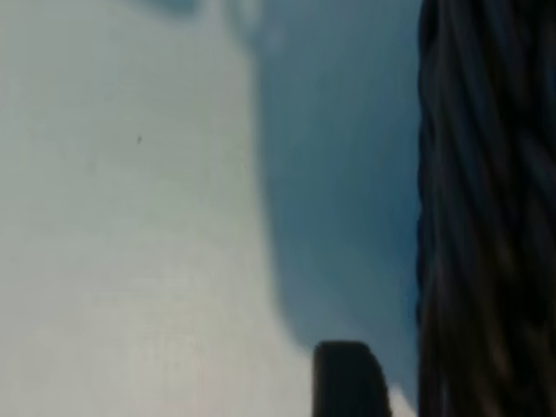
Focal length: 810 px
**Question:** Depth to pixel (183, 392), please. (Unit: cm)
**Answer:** 18.5 cm.

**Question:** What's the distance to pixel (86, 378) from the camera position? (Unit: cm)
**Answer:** 18.1 cm.

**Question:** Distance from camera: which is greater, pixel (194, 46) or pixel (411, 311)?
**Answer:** Pixel (411, 311).

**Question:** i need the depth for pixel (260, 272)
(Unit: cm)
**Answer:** 18.2 cm.

